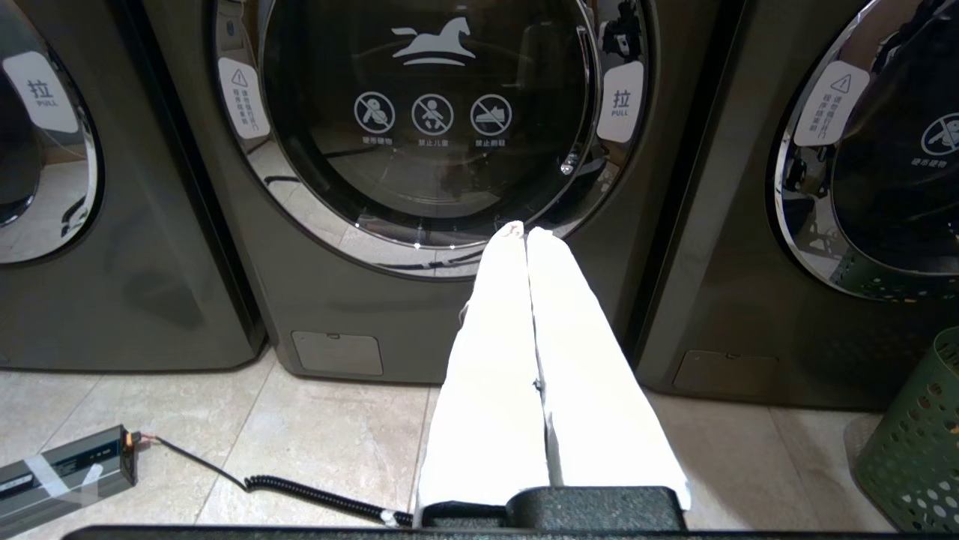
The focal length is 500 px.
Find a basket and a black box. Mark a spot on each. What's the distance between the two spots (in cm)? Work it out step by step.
Basket: at (918, 434), depth ≈ 70.1 cm
Black box: at (67, 469), depth ≈ 81.0 cm
Offset in the image plane ≈ 130.9 cm
Depth offset = 81.0 - 70.1 = 10.9 cm
Distance = sqrt(offset in the image plane^2 + depth offset^2) = sqrt(130.9^2 + 10.9^2) = 131.4 cm
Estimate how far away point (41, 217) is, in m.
0.738
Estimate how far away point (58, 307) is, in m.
0.872
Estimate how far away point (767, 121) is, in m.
0.612
